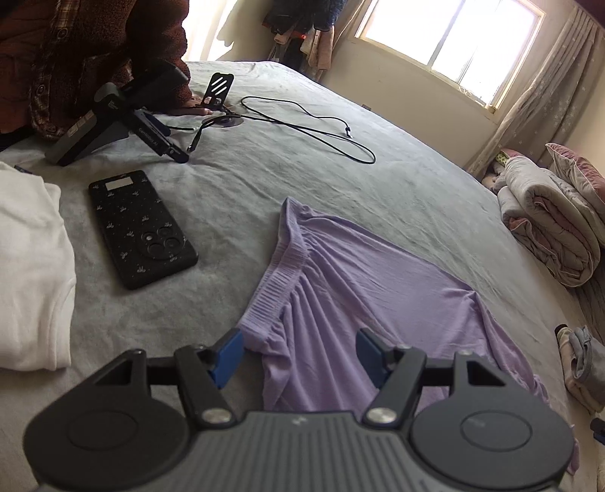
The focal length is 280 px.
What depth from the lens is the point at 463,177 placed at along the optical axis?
1.091m

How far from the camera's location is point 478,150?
190.4cm

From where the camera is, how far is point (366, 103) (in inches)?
83.50

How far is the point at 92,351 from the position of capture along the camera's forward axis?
0.156m

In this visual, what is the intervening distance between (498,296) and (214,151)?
566 millimetres

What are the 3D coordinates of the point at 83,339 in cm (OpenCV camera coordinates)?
(-15.6, 5.3, 15.7)

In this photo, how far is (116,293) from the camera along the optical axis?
194 mm

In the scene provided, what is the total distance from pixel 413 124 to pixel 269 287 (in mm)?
2418

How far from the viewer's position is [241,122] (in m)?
0.514

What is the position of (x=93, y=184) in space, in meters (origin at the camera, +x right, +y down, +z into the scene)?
(-0.234, -0.094, 0.252)

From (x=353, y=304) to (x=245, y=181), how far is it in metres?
0.217

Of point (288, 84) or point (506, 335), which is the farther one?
point (288, 84)

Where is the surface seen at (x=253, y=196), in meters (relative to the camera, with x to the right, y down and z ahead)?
(-0.057, -0.089, 0.352)

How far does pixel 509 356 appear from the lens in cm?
30.2

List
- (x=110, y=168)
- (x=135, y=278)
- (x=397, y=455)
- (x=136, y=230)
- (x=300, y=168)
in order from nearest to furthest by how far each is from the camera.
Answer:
(x=397, y=455) < (x=135, y=278) < (x=136, y=230) < (x=110, y=168) < (x=300, y=168)

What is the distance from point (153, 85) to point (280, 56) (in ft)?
7.682

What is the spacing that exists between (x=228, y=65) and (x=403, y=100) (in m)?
1.625

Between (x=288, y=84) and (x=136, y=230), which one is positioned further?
(x=288, y=84)

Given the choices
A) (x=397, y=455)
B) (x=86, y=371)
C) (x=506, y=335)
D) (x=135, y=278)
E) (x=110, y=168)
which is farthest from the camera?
(x=506, y=335)

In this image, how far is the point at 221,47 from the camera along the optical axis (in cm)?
161.3

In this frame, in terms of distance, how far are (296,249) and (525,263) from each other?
0.798 metres

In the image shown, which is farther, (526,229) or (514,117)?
(514,117)

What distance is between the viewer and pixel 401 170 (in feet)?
2.304
